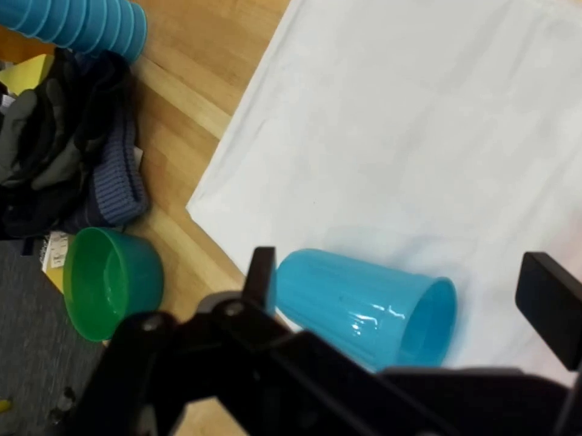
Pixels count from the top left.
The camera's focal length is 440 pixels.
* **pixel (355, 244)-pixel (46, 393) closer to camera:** Pixel (355, 244)
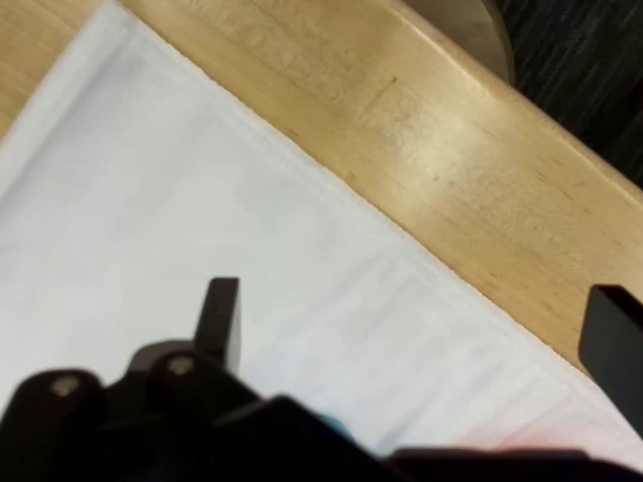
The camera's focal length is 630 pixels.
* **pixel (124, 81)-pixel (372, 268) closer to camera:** Pixel (124, 81)
